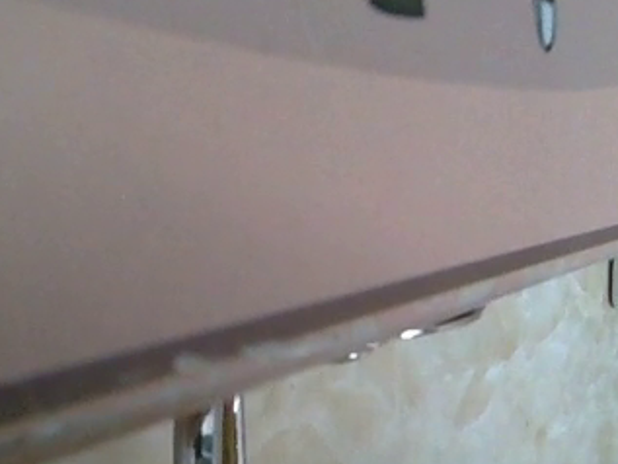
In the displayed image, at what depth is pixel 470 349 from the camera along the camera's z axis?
0.251 metres

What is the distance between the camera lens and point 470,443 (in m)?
0.251

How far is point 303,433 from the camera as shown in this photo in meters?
0.179

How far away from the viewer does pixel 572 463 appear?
0.329 m

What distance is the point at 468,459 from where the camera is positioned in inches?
9.82

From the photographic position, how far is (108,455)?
13.2 centimetres
